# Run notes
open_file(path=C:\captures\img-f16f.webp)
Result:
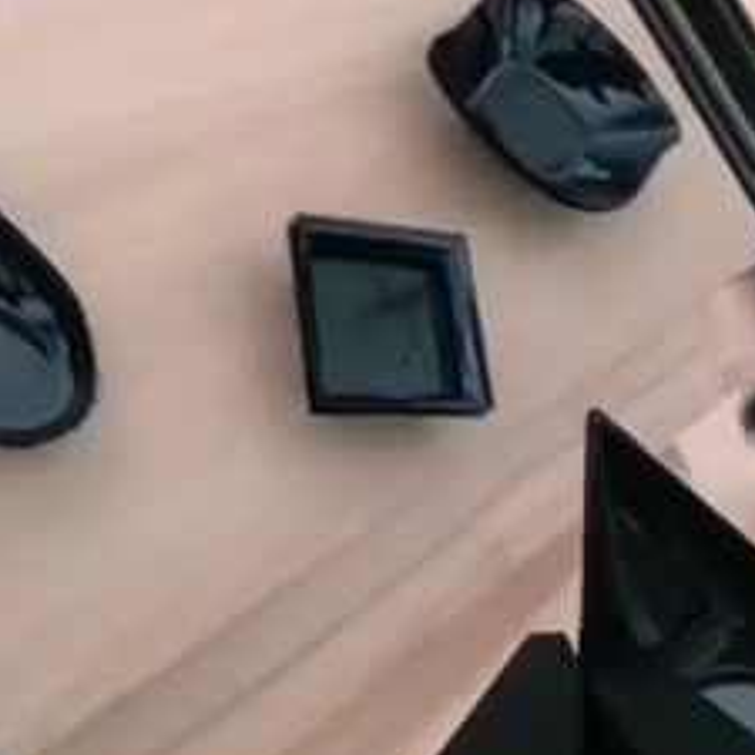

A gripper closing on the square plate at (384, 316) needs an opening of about 6 centimeters.
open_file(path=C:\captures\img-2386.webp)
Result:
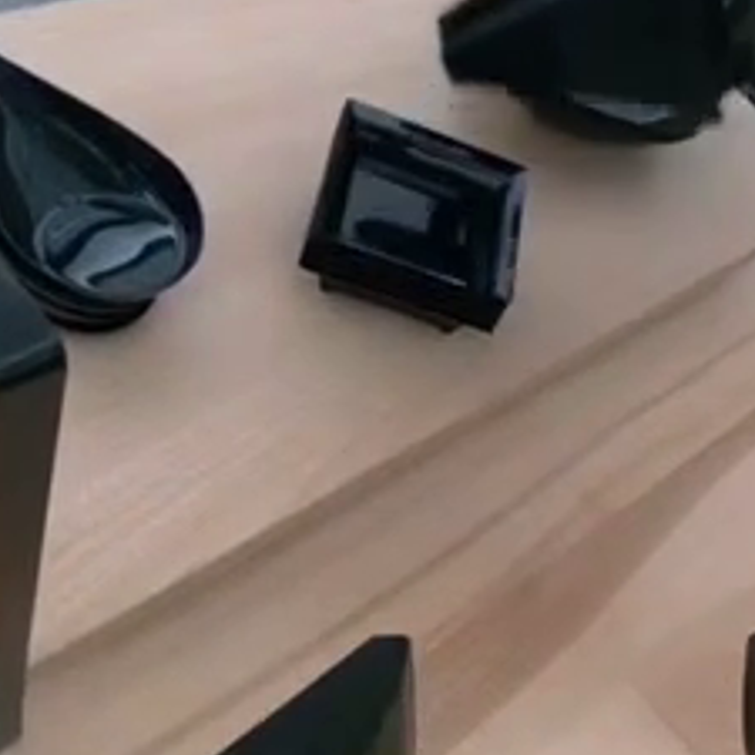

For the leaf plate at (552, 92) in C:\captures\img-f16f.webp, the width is 9 centimeters.
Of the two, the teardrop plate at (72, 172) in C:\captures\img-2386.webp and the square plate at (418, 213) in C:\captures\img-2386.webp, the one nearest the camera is the teardrop plate.
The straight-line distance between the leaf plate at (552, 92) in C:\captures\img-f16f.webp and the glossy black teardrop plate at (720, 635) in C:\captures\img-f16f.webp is 32 centimeters.
